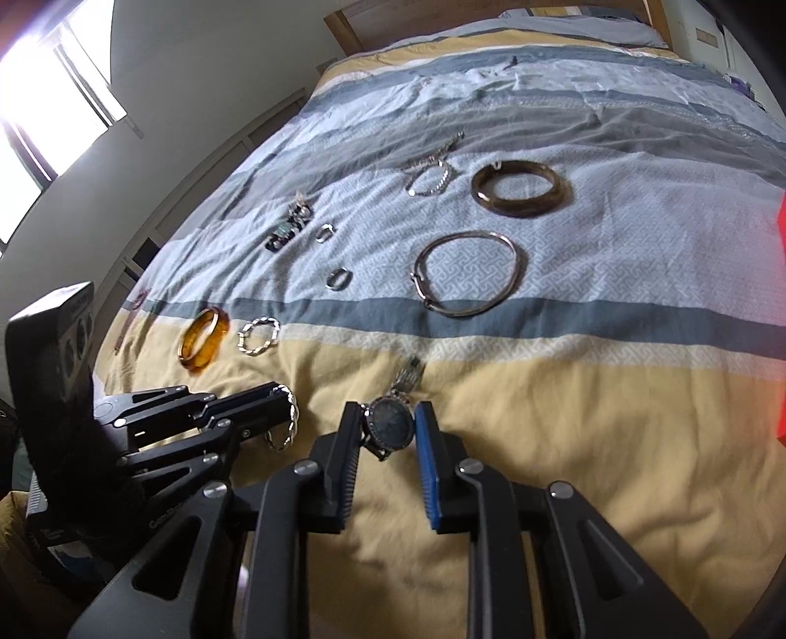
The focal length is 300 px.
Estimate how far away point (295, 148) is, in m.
0.556
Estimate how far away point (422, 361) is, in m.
0.156
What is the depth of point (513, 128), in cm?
25.7
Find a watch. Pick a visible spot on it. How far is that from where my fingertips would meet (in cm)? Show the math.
Where the fingertips would meet: at (391, 414), depth ~ 12.9 cm
Watch: at (388, 424), depth ~ 11.4 cm
Forward = object depth - fingertip depth = 11.4 - 12.9 = -1.5 cm
Right of the fingertips ~ -0.1 cm
Down from the fingertips ~ 0.0 cm
Straight-line distance = sqrt(forward**2 + right**2 + down**2) = sqrt((-1.5)**2 + (-0.1)**2 + 0.0**2) = 1.5 cm
